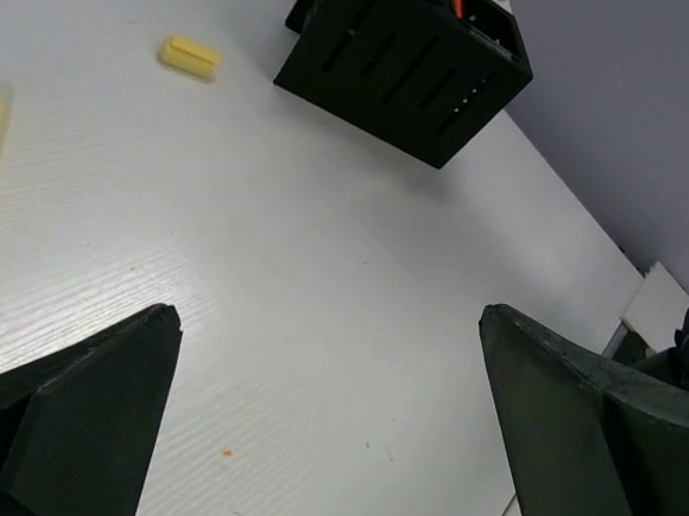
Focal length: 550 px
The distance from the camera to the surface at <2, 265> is 27.1 cm.
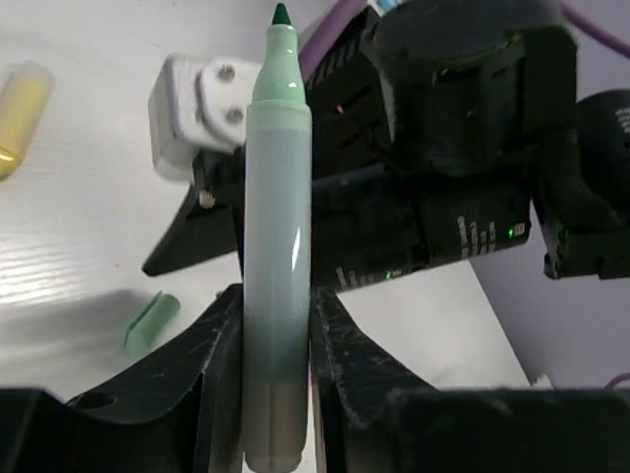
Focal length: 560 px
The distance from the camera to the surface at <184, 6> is 53.7 cm.
